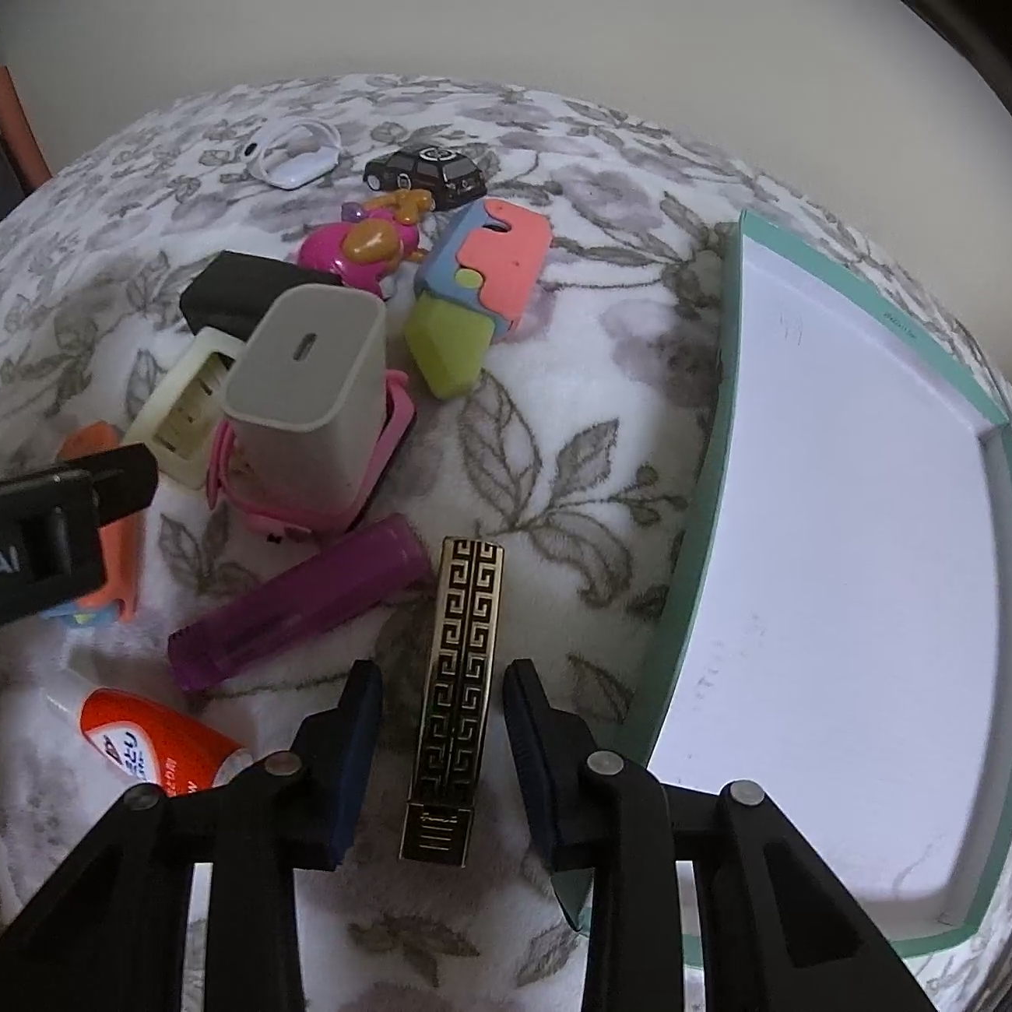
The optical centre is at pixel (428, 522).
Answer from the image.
Q: so where's the gold patterned bar relative to the camera? x, y, z please, in millimeters, axes x right, y down, z forward.
A: (-1, 61, 96)
Q: How many millimeters is the black toy car from the camera along each axis? The axes are x right, y down, z forward; give signed x, y, z.
A: (5, -179, 177)
Q: Give the purple comb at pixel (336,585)'s coordinates in the camera frame, in millimeters, with axes x right, y down, z forward.
A: (-27, 10, 124)
